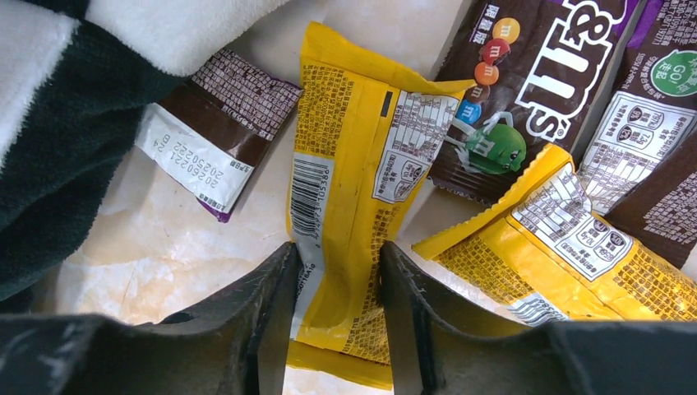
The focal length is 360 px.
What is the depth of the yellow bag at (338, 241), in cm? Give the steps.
Real size ≈ 11.7 cm
Edge pixels: (304, 365), (390, 59)
Size in the image = √((390 − 304)² + (365 − 59)²) = 318 px
Depth = focal length × real size ÷ size in the image = 360 × 11.7 ÷ 318 = 13.2 cm
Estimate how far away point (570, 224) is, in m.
0.12
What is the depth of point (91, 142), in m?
0.12
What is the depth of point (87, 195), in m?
0.13
